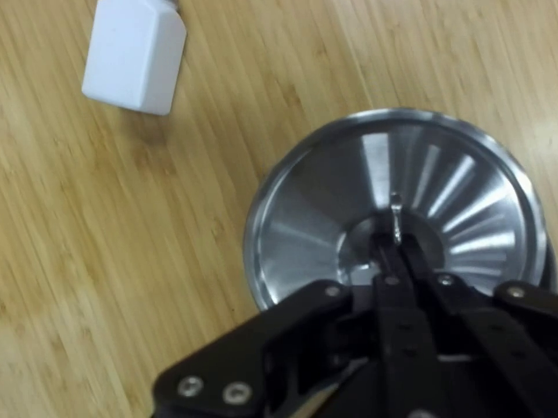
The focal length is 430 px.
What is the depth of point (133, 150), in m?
0.27
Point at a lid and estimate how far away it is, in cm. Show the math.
Location: (378, 173)
Opposite edges: (249, 213), (537, 197)
Size in the image = √((537 − 249)² + (213 − 197)²) = 288 px
Real size ≈ 11.7 cm
Depth = focal length × real size ÷ size in the image = 430 × 11.7 ÷ 288 = 17.5 cm
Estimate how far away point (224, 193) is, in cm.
26.8
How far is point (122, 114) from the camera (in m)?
0.27
